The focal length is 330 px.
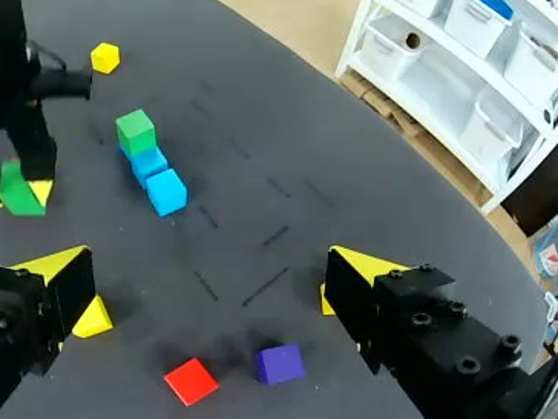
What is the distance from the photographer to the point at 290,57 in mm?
487

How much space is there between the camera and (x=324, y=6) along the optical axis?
2.143 meters

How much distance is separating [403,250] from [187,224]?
241 mm

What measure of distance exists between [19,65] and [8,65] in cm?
1.1

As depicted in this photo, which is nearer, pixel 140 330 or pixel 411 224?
pixel 140 330

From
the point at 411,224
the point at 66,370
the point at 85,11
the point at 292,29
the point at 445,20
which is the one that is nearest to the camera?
the point at 66,370

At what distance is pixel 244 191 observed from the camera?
347 mm

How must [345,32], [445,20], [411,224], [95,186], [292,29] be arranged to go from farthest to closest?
[345,32], [292,29], [445,20], [411,224], [95,186]

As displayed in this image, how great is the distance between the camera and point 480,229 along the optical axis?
402 millimetres

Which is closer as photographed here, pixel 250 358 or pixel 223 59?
pixel 250 358

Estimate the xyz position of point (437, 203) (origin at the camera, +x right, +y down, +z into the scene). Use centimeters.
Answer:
(21.6, 0.2, 40.5)

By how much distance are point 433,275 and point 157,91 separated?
406mm

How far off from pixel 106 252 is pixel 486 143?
157.2cm

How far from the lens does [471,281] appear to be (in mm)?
356

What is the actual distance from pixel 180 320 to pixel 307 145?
0.254 m

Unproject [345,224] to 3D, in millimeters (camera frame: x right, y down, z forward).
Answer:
(74, 19, 356)

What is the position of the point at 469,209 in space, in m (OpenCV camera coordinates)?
(0.278, 0.015, 0.414)

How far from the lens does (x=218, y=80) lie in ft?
1.390

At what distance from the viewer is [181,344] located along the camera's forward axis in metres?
0.256

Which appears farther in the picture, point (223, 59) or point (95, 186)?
point (223, 59)

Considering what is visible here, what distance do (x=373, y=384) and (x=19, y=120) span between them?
34.7 centimetres

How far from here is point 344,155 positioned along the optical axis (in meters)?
0.405

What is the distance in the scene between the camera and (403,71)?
149.4 cm
